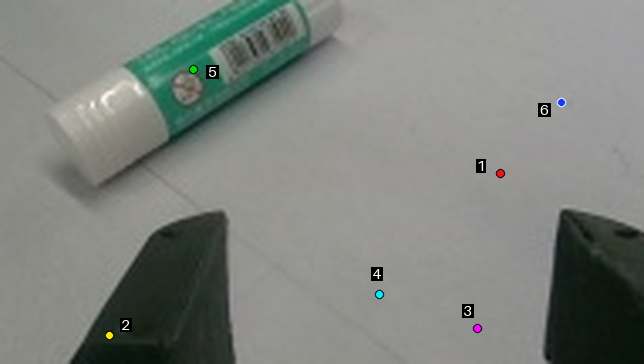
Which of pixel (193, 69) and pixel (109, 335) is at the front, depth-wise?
pixel (109, 335)
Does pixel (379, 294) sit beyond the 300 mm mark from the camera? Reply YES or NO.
NO
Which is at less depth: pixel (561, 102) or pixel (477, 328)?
pixel (477, 328)
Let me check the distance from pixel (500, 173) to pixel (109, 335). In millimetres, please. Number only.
145
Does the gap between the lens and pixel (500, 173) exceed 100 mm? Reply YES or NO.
YES
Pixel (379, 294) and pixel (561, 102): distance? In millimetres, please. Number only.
84
